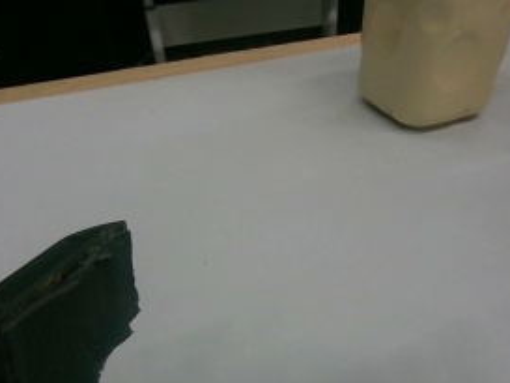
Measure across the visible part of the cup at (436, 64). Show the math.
Real size ≈ 9.7 cm
Edges: (361, 64), (499, 64)
Size in the image = 499 - 361 = 138 px
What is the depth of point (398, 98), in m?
0.29
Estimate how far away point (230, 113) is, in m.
0.32
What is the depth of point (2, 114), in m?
0.32
